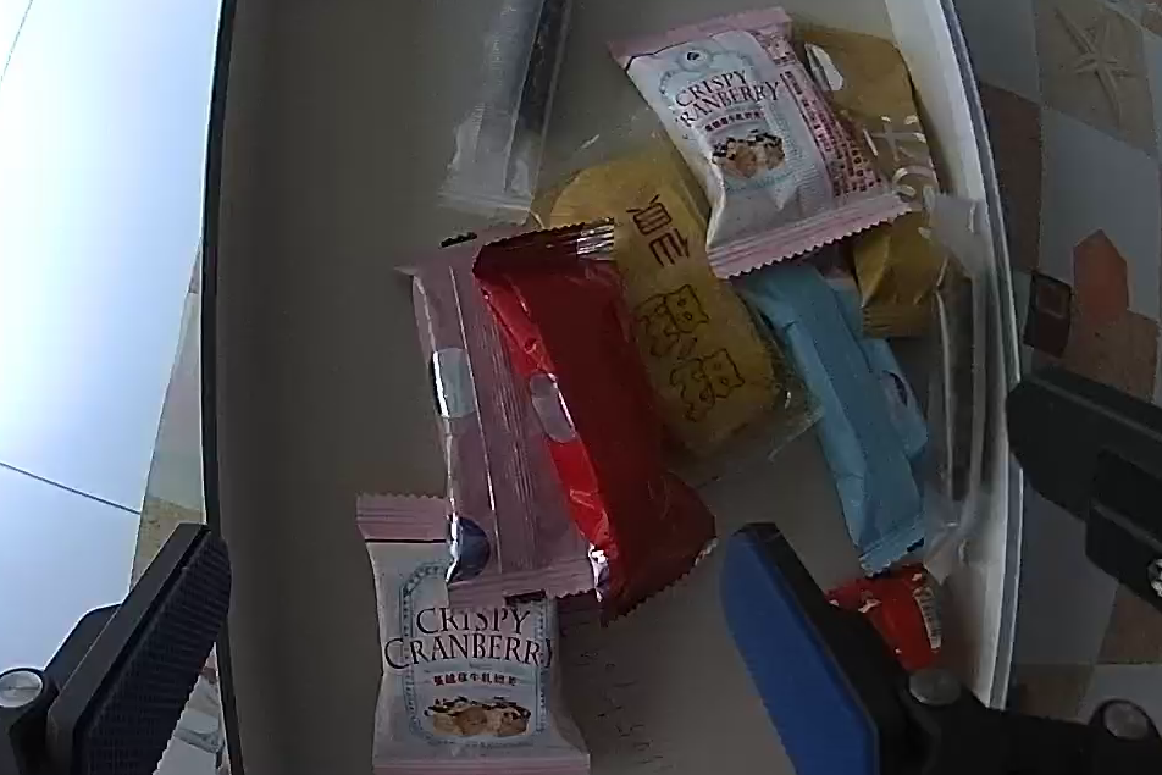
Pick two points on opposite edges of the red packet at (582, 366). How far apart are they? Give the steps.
Real size ≈ 9.3 cm
Endpoints: (536, 232), (660, 588)
Size in the image = √((660 - 536)² + (588 - 232)²) = 377 px
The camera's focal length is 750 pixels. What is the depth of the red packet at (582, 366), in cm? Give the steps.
Depth = focal length × real size / size in the image = 750 × 9.3 / 377 = 18.5 cm
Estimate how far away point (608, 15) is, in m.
0.216
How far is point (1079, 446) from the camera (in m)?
0.080
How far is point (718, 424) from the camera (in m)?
0.188
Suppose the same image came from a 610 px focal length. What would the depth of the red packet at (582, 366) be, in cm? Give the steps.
Depth = focal length × real size / size in the image = 610 × 9.3 / 377 = 15.0 cm
